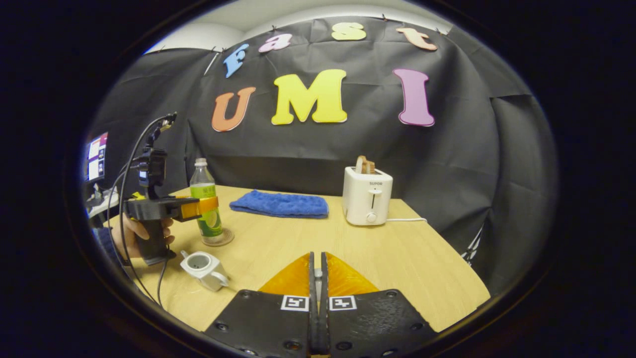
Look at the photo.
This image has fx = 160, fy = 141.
measured depth of the spot at pixel x=331, y=182 = 73.3 centimeters
the spot at pixel x=431, y=211 z distance from camera = 62.3 centimeters
the spot at pixel x=416, y=216 distance to camera = 52.1 centimeters
